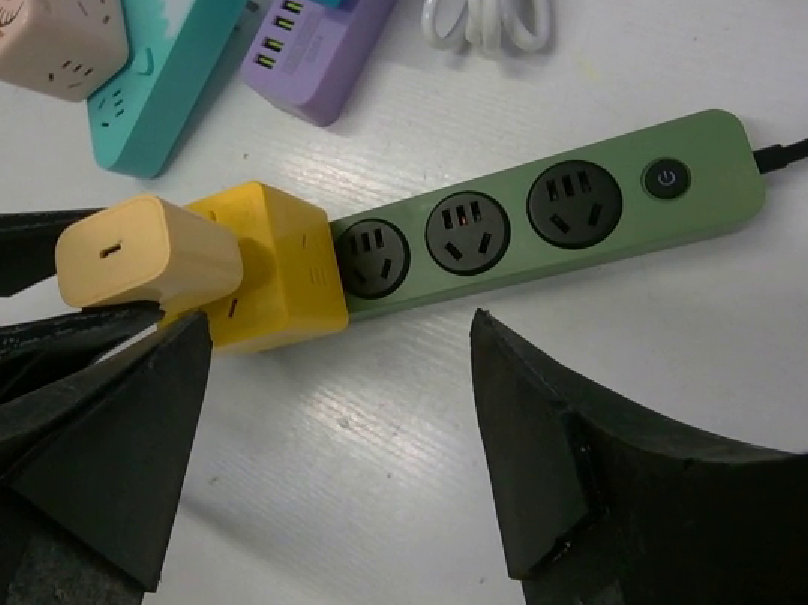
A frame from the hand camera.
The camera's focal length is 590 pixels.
Is the yellow adapter located at [144, 247]'s center x pixel coordinate greater than the green power strip located at [673, 183]'s? Answer: No
Stitching this image onto the right end of a panorama, would the yellow adapter located at [144, 247] sit nearer the stitch line than the far edge? Answer: Yes
